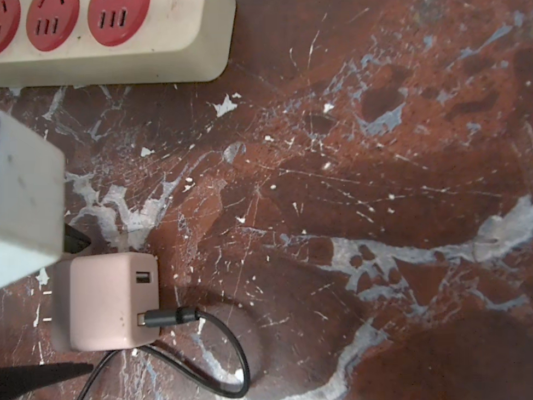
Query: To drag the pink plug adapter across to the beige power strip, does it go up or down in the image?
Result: up
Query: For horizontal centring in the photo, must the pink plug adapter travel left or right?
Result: right
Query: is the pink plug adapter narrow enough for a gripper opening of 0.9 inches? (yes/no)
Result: no
